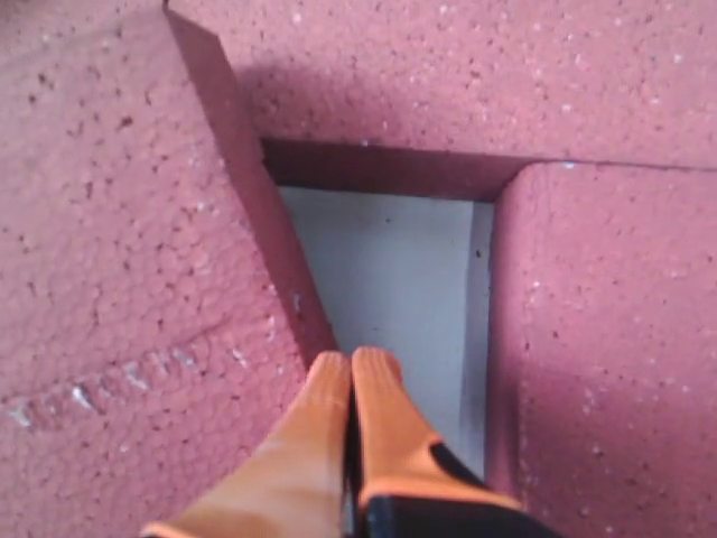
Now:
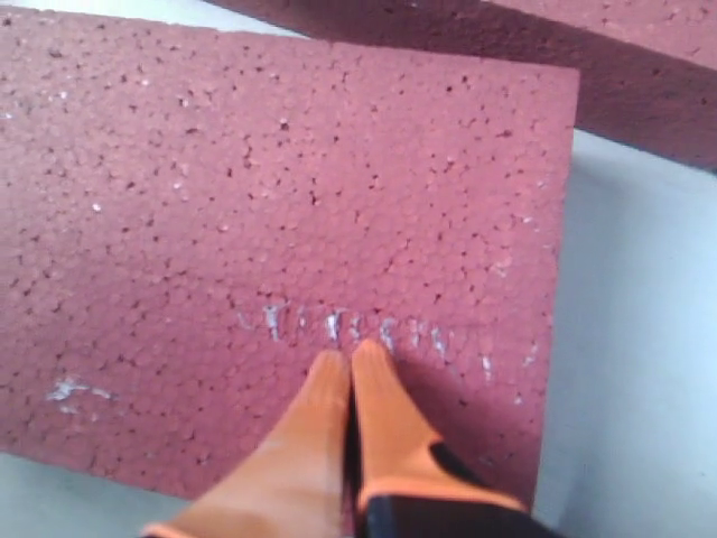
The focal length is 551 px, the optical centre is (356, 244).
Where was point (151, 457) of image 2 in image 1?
out of view
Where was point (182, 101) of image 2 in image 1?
out of view
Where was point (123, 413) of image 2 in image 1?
out of view
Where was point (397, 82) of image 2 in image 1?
out of view
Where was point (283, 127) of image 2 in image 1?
out of view
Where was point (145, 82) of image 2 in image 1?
out of view
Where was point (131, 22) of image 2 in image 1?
out of view
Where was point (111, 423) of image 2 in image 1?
out of view
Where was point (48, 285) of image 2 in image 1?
out of view
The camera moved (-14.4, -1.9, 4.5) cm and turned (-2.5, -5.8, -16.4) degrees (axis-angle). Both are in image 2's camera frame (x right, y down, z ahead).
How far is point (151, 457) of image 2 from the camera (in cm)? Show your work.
Same point in image 1: out of view, so can't triangulate
Estimated depth ≈ 12.3 cm
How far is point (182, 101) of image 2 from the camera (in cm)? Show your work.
Same point in image 1: out of view, so can't triangulate
Estimated depth ≈ 13.9 cm
